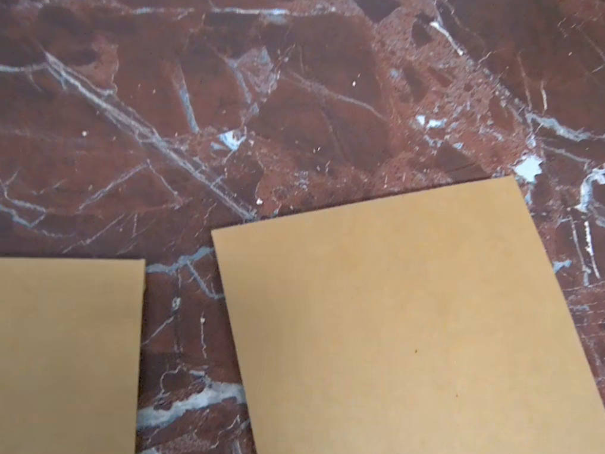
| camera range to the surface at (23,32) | 0.193 m |
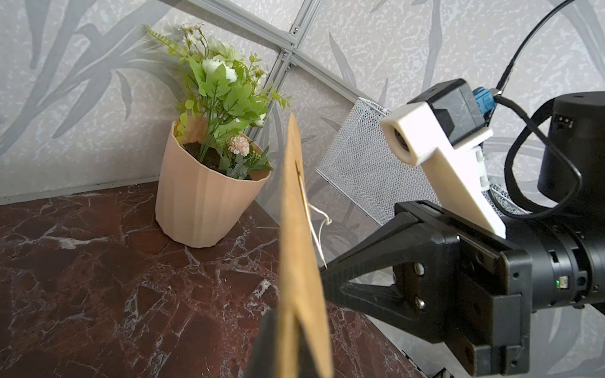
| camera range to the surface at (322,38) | 0.706 m |
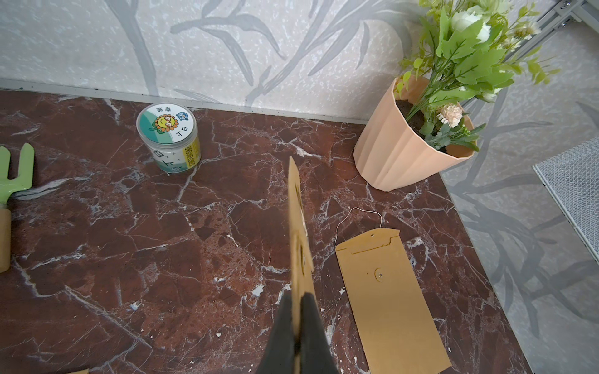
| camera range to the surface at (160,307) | 0.305 m |
